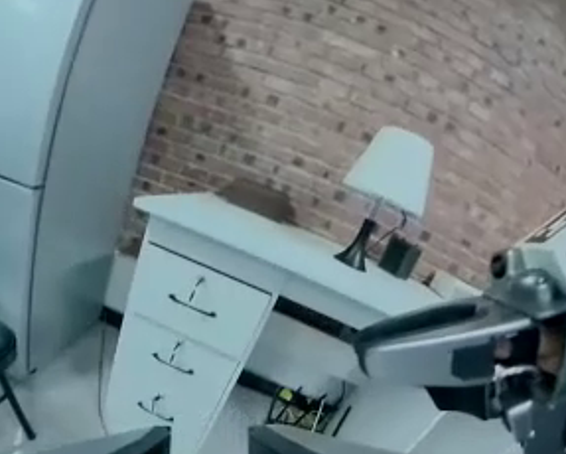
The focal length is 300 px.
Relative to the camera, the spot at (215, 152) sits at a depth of 44.2 inches.
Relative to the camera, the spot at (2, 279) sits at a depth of 22.4 inches.
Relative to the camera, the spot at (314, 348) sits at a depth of 42.3 inches.
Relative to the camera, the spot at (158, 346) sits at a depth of 25.4 inches.
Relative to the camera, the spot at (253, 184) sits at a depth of 40.5 inches.
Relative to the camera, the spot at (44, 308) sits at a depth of 27.6 inches.
